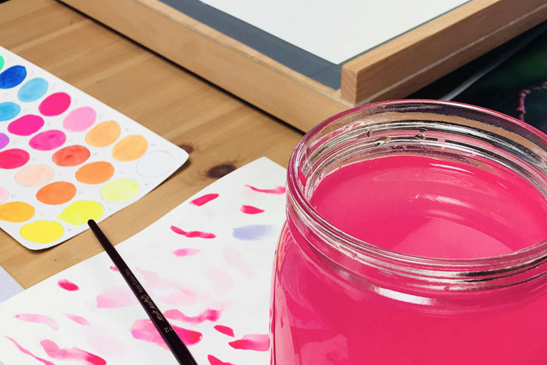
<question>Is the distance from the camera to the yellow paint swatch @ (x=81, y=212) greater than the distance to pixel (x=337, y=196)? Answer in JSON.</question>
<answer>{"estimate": true}</answer>
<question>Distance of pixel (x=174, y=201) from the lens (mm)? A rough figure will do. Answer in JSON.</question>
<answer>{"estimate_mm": 527}</answer>
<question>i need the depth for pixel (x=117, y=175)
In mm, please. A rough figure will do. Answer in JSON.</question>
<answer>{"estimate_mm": 540}</answer>
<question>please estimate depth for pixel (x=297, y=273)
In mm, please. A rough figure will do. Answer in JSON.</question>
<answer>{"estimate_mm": 391}</answer>
